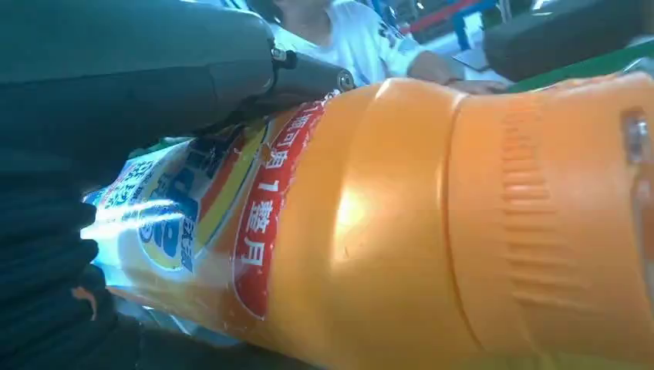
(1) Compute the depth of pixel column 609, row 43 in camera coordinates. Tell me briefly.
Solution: The distance between the lens and pixel column 609, row 43 is 597 mm.
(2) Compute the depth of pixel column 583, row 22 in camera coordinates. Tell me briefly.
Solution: The depth of pixel column 583, row 22 is 593 mm.
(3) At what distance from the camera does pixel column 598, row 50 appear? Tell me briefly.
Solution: Pixel column 598, row 50 appears at a camera distance of 606 mm.
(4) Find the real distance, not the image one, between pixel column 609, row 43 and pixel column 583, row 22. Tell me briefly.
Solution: From pixel column 609, row 43 to pixel column 583, row 22 it is 63 mm.
